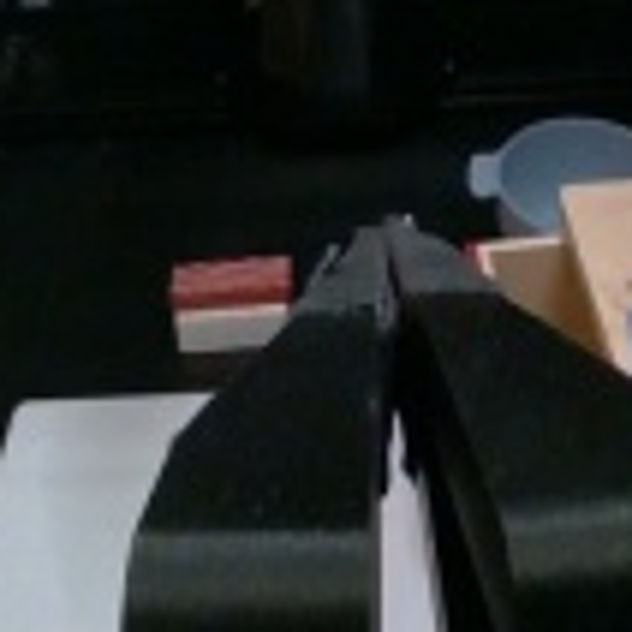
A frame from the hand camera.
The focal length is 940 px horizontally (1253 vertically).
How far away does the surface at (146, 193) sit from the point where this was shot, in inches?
About 27 inches
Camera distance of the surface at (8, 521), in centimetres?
About 49 centimetres
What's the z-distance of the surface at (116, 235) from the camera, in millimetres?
About 647 millimetres
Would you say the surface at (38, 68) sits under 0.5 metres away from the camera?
No
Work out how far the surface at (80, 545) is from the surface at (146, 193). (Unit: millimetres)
About 246 millimetres
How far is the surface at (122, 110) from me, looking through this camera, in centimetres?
About 73 centimetres
